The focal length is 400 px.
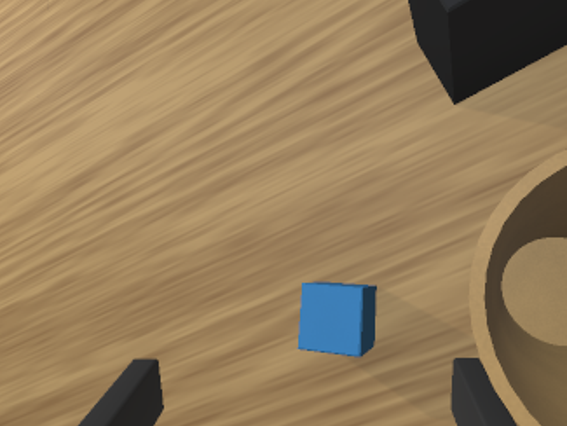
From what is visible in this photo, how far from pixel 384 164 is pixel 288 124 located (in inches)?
2.28

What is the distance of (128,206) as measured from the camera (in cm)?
25.2

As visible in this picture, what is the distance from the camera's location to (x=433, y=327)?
0.168 metres

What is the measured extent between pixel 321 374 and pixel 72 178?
0.661 feet

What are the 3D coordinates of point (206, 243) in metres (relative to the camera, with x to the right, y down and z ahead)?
(-0.040, 0.016, 0.224)

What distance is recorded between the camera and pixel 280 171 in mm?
211

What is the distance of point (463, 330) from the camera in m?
0.163

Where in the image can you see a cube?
(337, 318)

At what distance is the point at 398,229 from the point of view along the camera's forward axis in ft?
0.591

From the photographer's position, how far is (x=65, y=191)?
0.908 ft

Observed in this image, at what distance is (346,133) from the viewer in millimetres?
198

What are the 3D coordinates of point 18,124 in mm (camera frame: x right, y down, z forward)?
(-186, -64, 307)

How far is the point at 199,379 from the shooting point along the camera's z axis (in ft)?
0.702
